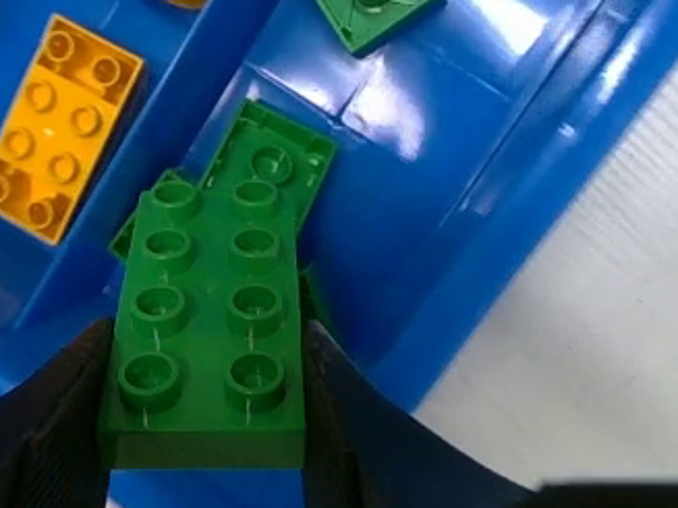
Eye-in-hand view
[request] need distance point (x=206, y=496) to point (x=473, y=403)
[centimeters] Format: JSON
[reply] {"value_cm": 10.0}
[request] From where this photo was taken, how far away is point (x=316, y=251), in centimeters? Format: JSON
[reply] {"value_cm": 25.3}
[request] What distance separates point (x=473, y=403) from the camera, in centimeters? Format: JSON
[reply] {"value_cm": 26.3}
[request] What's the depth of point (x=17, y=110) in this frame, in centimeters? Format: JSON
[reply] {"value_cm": 23.8}
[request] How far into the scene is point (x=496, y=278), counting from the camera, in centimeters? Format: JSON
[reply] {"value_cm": 17.4}
